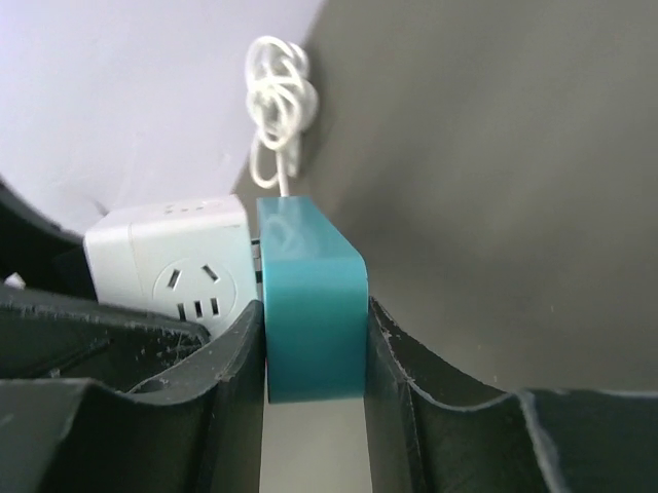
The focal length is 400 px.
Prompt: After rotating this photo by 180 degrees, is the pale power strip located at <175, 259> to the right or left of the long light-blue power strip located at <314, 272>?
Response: right

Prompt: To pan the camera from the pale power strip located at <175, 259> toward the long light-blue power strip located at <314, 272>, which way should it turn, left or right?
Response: right

